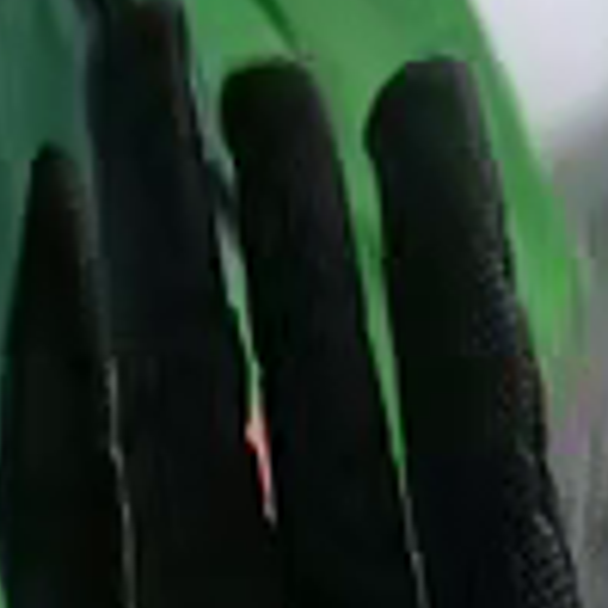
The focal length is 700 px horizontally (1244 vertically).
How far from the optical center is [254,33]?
149.8cm

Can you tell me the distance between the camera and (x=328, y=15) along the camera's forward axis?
5.198 feet

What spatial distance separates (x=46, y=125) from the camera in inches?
31.01

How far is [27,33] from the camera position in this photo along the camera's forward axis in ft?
2.58
